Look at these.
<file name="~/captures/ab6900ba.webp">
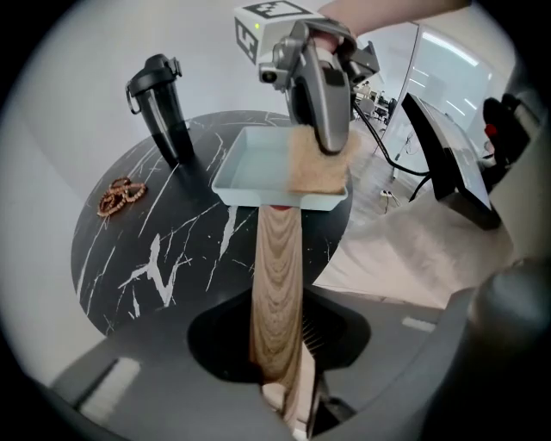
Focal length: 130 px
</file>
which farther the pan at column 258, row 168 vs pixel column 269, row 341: the pan at column 258, row 168
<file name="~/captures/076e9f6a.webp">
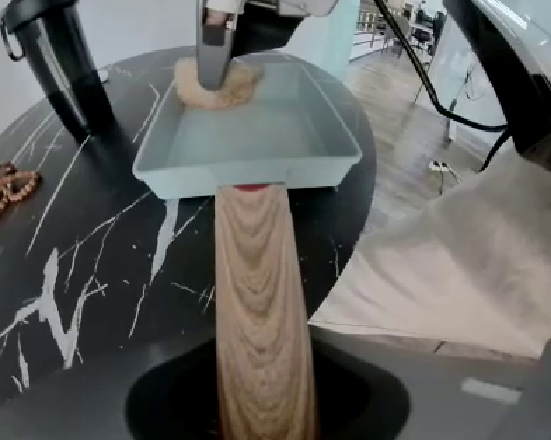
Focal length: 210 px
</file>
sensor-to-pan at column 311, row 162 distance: 135 millimetres
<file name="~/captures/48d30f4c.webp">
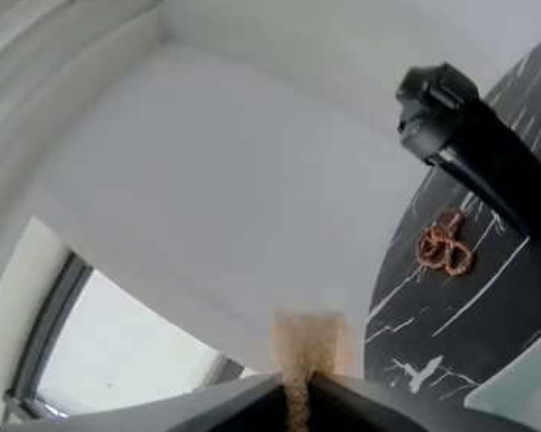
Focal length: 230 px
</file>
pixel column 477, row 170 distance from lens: 171 millimetres
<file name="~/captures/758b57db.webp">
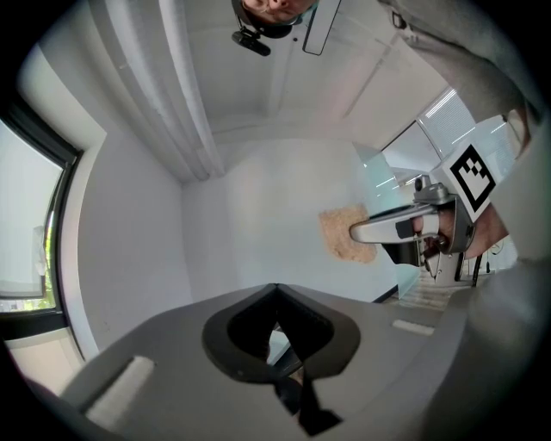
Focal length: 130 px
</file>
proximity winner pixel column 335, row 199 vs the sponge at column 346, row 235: the sponge at column 346, row 235
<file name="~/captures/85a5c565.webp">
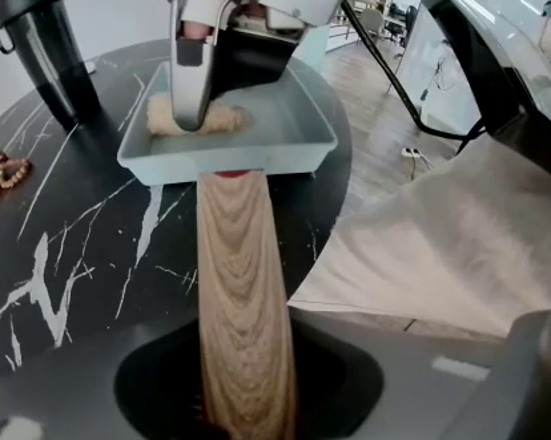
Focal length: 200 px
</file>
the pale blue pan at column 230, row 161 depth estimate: 128 millimetres
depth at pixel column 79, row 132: 169 millimetres
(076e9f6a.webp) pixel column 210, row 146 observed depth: 192 millimetres
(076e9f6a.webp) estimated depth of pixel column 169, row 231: 142 millimetres
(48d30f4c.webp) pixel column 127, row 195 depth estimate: 767 millimetres
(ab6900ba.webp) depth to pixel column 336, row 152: 104 millimetres
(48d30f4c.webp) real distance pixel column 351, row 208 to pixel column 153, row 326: 977 millimetres
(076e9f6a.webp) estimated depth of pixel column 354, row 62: 2552 millimetres
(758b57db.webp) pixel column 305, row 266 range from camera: 1240 millimetres
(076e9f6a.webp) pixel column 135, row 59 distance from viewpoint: 431 millimetres
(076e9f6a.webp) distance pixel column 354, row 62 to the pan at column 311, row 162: 3473 millimetres
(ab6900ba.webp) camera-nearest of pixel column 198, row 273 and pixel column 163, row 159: pixel column 198, row 273
